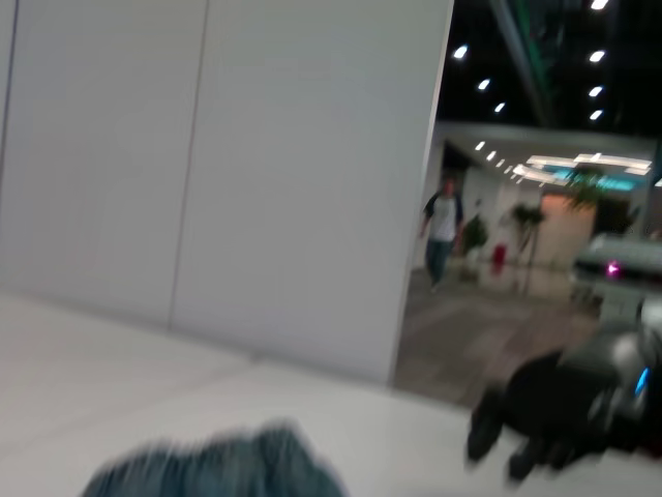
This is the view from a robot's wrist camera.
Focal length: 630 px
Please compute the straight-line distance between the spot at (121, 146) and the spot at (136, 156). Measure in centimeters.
Approx. 3.5 cm.
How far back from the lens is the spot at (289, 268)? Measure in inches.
Approx. 38.6 in.
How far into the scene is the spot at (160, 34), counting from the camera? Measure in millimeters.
Approx. 1045 mm.
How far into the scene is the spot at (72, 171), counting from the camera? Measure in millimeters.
Approx. 1122 mm.
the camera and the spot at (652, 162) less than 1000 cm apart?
Yes.
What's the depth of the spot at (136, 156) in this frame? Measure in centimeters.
Approx. 107.4 cm.
